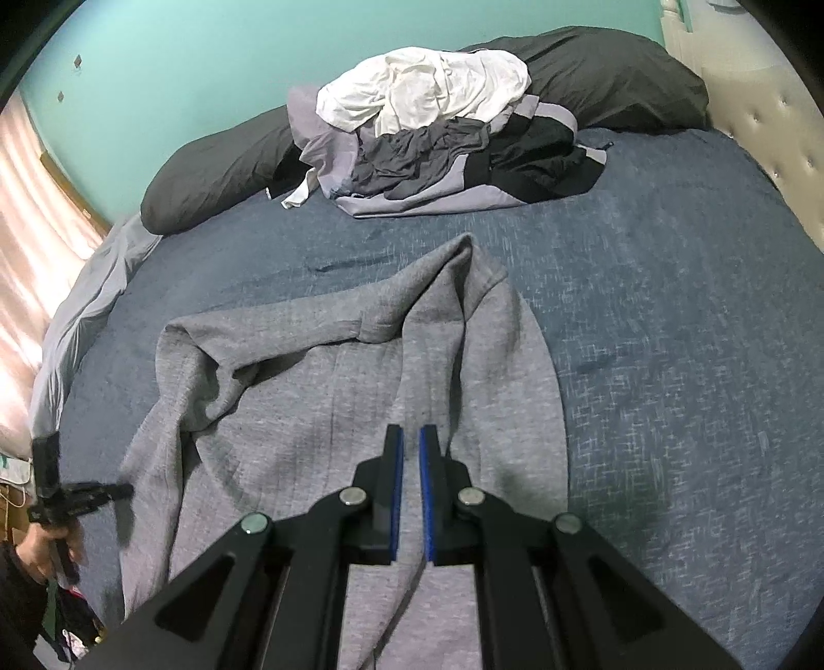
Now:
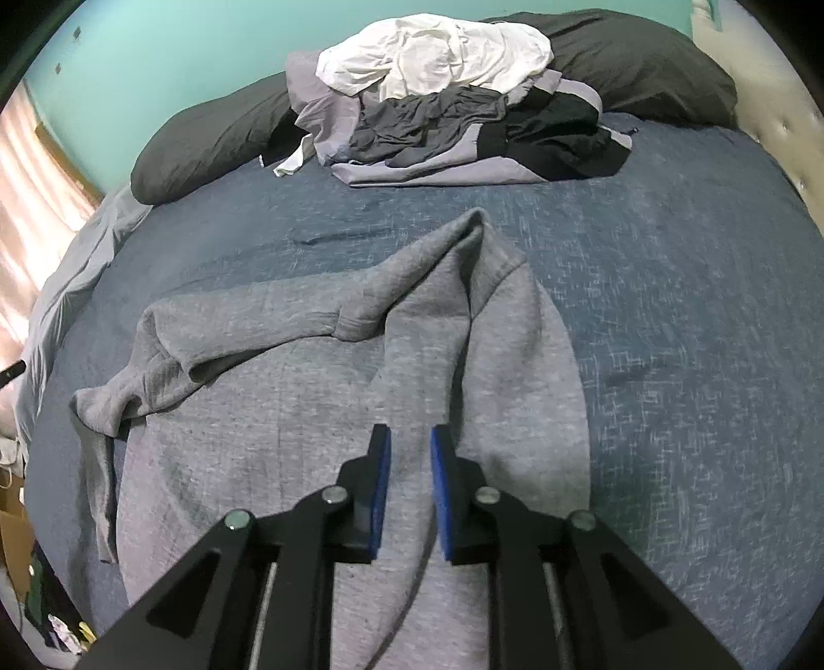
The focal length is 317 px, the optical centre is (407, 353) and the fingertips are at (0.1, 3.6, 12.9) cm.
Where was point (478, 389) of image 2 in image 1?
[471, 380]
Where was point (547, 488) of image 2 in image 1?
[529, 453]
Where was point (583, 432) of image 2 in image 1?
[558, 408]
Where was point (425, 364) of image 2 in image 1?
[430, 361]
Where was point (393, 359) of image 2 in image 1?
[405, 359]
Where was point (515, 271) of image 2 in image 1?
[498, 284]
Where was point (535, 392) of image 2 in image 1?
[517, 380]
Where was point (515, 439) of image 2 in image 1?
[502, 417]
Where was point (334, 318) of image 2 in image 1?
[357, 325]
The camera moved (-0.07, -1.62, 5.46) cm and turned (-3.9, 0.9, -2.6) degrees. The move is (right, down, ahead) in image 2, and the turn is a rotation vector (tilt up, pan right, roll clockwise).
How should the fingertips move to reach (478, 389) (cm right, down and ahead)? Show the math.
Same point in image 1: (471, 380)
Lens distortion: small
With the camera's turn undone = (471, 380) rotated by (3.9, -0.9, 2.6) degrees = (465, 361)
Parallax in y = 361 - 389 = -28 px
Pixels from centre = 361 - 353 = 8 px
Depth = (focal length · move down - pixels from centre · move ahead) / parallax = (317 · (-1.62) - 8 · 5.46) / (-28) = (-513.54 - 43.68) / (-28) = -557.22 / (-28) = 19.9 cm
Right of the camera = (x - centre x) · depth / focal length = (478 - 407) · 19.9 / 317 = 4.5 cm
Down from the camera = (y - centre y) · depth / focal length = (389 - 353) · 19.9 / 317 = 2.3 cm
Offset = (right, down, depth) - fingertips = (4.5, 2.3, 19.9) - (0.1, 3.6, 12.9) = (4.4, -1.3, 7.0) cm
Would the fingertips close on that exact spot? no
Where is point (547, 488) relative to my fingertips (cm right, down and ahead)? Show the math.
Same point in image 1: (529, 453)
Lens distortion: too large to triangulate
Depth by eye ≈ 15.9 cm
Right of the camera ≈ 8.1 cm
Down from the camera ≈ 7.9 cm
Offset = (right, down, depth) - fingertips = (8.1, 7.9, 15.9) - (0.1, 3.6, 12.9) = (8.0, 4.3, 3.0) cm
Would the fingertips close on that exact spot? no
